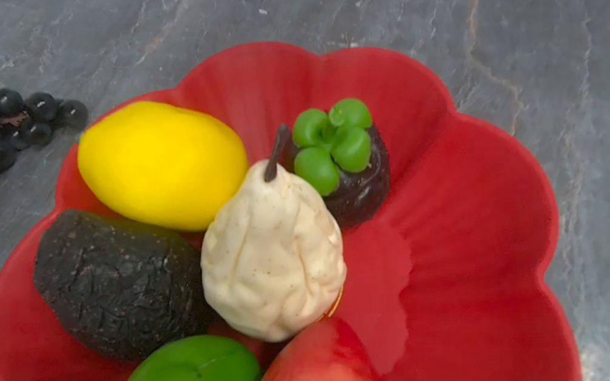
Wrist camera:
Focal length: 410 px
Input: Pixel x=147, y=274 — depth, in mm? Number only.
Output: 179
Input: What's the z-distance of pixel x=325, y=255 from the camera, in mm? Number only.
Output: 170
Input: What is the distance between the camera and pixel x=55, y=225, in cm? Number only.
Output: 18.3
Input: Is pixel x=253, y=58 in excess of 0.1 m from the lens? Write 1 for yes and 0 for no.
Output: 1
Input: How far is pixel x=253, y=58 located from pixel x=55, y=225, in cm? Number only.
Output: 13.9
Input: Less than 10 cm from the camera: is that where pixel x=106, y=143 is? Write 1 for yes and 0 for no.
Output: 0
